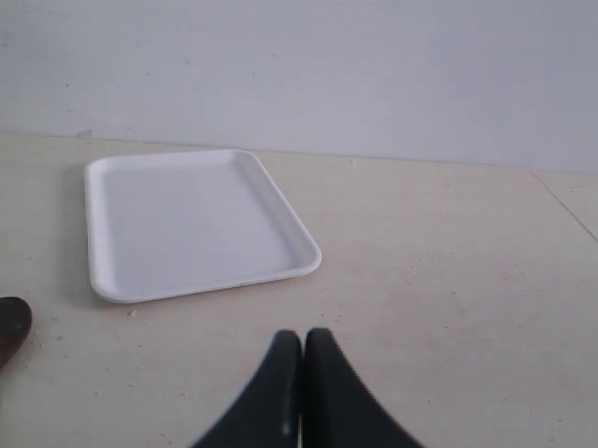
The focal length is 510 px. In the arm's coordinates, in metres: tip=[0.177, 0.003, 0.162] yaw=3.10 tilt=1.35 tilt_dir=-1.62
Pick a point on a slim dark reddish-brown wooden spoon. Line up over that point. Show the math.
Slim dark reddish-brown wooden spoon: pixel (3, 319)
Going straight down, the gripper lands: below the picture
Offset right in the picture ≈ -0.196 m
Offset up in the picture ≈ 0.182 m
Picture right, in the arm's axes = (cos(yaw), sin(yaw)) = (cos(3.10), sin(3.10)) = (-0.999, 0.042)
Picture up, in the arm's axes = (-sin(yaw), cos(yaw)) = (-0.042, -0.999)
Move = offset right · picture right + offset up · picture up = -0.196 · (-0.999, 0.042) + 0.182 · (-0.042, -0.999) = (0.188, -0.190) m
Goal = tip + move = (0.177, 0.003) + (0.188, -0.190) = (0.365, -0.187) m
Distance to move = √(0.188² + (-0.190)²) = 0.267 m
Lined up before moving (within 0.02 m)? 0.267 ≥ 0.02, so no
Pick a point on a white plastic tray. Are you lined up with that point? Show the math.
White plastic tray: pixel (197, 221)
Going straight down, the gripper lands: below the picture
Offset right in the picture ≈ -0.096 m
Offset up in the picture ≈ 0.352 m
Picture right, in the arm's axes = (cos(yaw), sin(yaw)) = (cos(3.10), sin(3.10)) = (-0.999, 0.042)
Picture up, in the arm's axes = (-sin(yaw), cos(yaw)) = (-0.042, -0.999)
Move = offset right · picture right + offset up · picture up = -0.096 · (-0.999, 0.042) + 0.352 · (-0.042, -0.999) = (0.081, -0.356) m
Goal = tip + move = (0.177, 0.003) + (0.081, -0.356) = (0.258, -0.353) m
Distance to move = √(0.081² + (-0.356)²) = 0.365 m
Lined up (within 0.02 m)? 0.365 ≥ 0.02, so no
